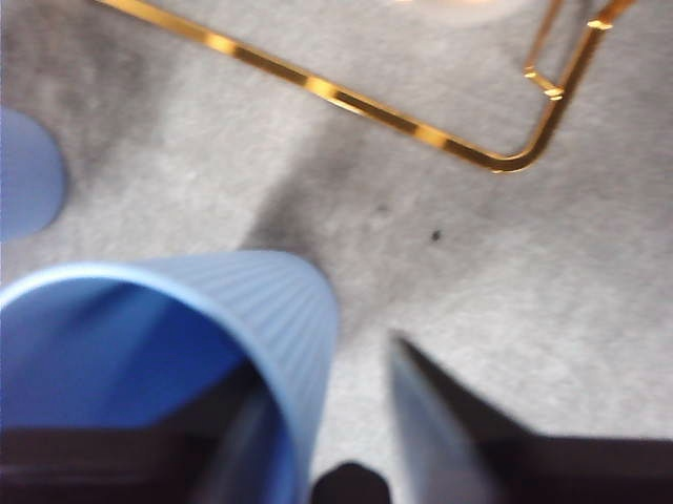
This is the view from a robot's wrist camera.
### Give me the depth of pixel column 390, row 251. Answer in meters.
It's 0.190 metres away.

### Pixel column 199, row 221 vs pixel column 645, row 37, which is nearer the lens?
Pixel column 645, row 37 is closer to the camera.

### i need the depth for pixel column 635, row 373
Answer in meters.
The depth is 0.182 metres.

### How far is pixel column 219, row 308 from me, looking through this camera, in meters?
That's 0.094 metres.

